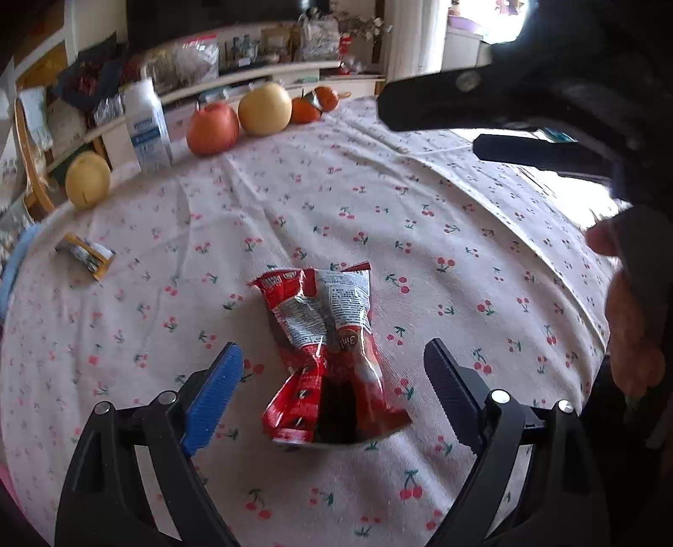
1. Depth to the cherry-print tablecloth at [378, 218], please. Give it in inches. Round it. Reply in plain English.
The z-distance from the camera to the cherry-print tablecloth at [378, 218] is 8 in.
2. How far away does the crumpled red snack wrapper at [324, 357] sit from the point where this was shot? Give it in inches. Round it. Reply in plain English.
The crumpled red snack wrapper at [324, 357] sits 5 in from the camera.
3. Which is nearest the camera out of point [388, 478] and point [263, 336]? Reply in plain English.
Point [388, 478] and point [263, 336] differ in depth, and the closer of them is point [388, 478].
